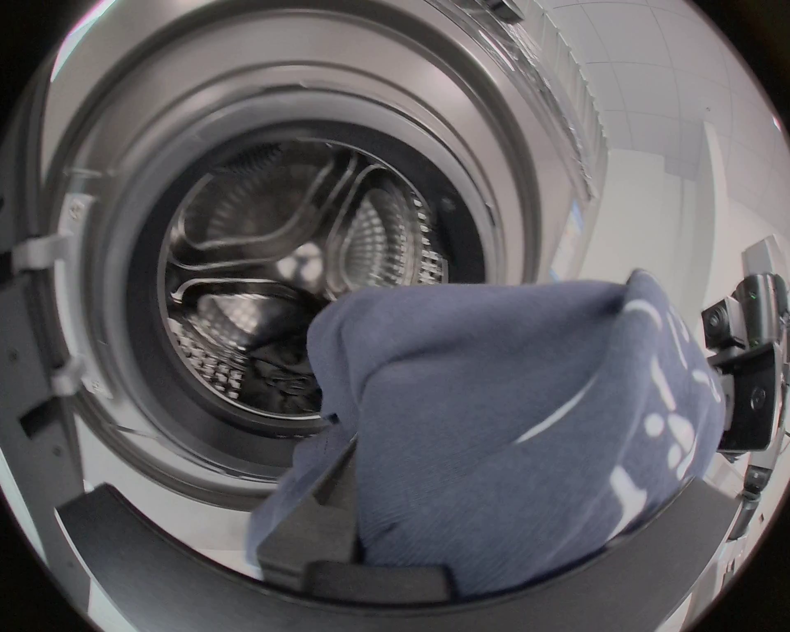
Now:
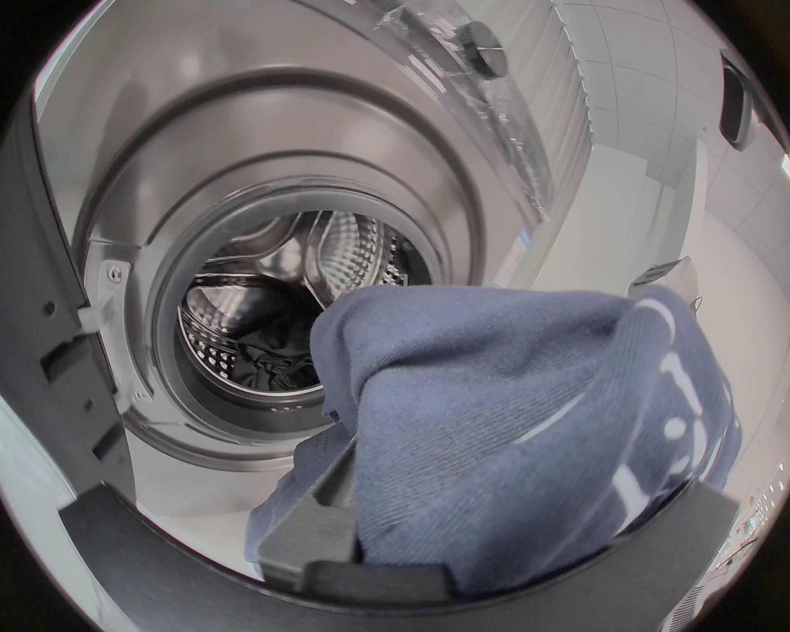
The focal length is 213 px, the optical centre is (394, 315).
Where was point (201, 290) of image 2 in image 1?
[213, 299]
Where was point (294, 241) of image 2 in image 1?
[315, 245]
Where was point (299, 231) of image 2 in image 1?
[321, 233]
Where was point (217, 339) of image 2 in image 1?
[229, 355]
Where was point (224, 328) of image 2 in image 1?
[235, 342]
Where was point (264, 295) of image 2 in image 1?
[284, 309]
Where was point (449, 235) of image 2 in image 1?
[501, 192]
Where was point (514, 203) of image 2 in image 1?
[564, 166]
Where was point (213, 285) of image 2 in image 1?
[224, 293]
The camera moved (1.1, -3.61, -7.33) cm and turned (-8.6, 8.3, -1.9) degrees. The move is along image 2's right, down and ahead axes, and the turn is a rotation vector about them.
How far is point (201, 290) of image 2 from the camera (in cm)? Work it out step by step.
Match in image 1: (213, 299)
Lens distortion: too large to triangulate
Estimated depth ≈ 33.4 cm
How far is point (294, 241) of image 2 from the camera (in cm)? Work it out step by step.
Match in image 1: (315, 245)
Lens distortion: too large to triangulate
Estimated depth ≈ 38.0 cm
